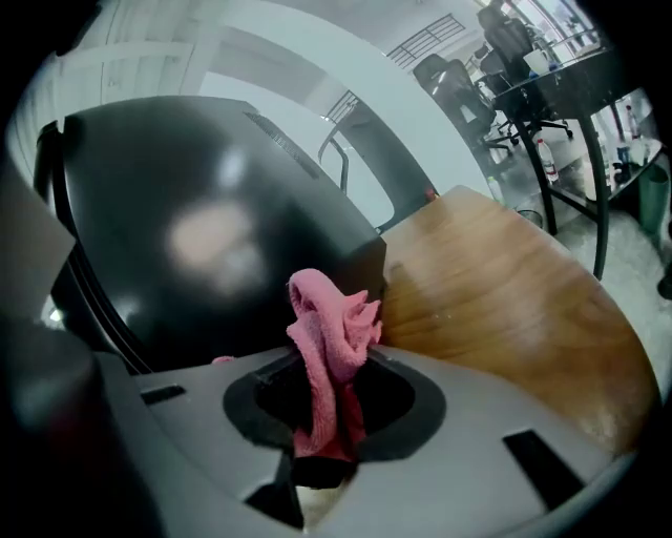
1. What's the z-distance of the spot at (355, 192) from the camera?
123.5 centimetres.
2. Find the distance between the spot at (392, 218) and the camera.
120.3 centimetres.
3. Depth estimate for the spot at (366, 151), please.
96.8 centimetres.
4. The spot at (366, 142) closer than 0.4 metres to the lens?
No.
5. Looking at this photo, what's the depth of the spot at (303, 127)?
183.0 centimetres.
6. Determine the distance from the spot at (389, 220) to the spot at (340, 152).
65.0 centimetres.
